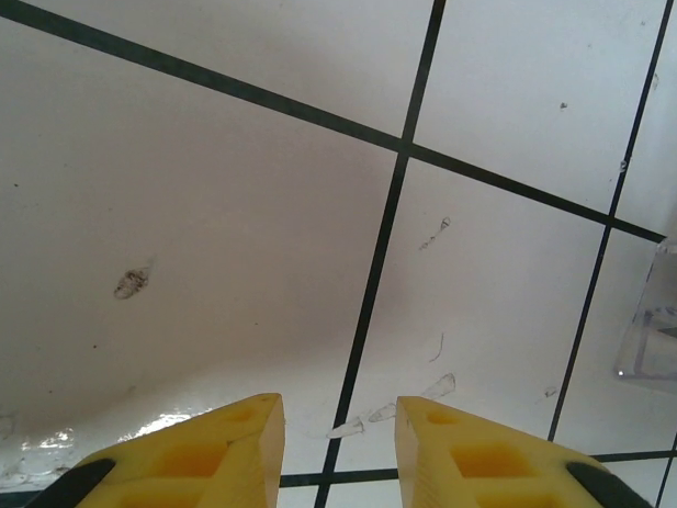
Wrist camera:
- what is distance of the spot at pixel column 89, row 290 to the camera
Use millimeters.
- The spot at pixel column 89, row 290 sits about 93 millimeters away.
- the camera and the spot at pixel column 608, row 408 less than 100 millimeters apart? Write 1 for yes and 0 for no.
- 0
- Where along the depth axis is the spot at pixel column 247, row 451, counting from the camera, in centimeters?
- I'd estimate 6.6 centimeters.
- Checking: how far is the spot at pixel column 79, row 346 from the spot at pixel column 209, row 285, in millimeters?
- Estimated: 31 millimeters.
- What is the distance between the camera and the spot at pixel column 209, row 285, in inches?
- Approximately 4.1 inches.
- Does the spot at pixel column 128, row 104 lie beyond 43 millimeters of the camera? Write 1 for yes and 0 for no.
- 1
